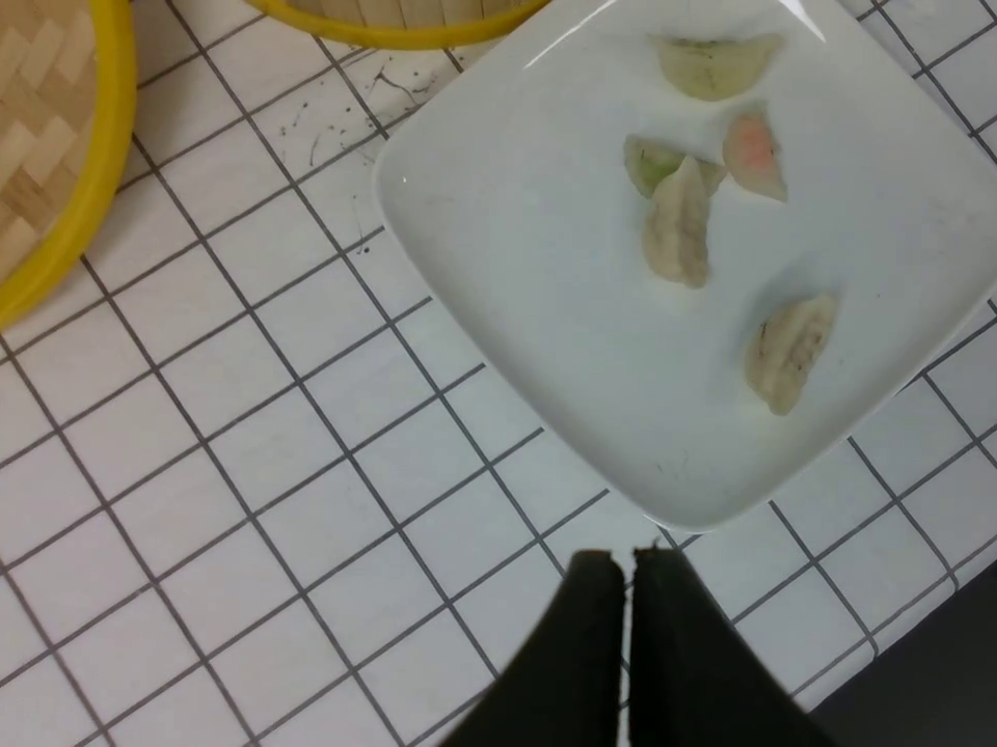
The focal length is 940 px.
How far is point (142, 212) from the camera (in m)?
0.423
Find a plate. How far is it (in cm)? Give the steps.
Location: (523, 270)
Endpoints: (510, 384), (884, 48)
Size in pixels = √((884 - 510)² + (384 - 48)²) = 503 px
True size ≈ 23.6 cm
Distance = focal length · true size / size in pixels = 940 · 23.6 / 503 = 44.1 cm
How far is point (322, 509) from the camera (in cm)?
40.6
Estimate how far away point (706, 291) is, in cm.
42.9
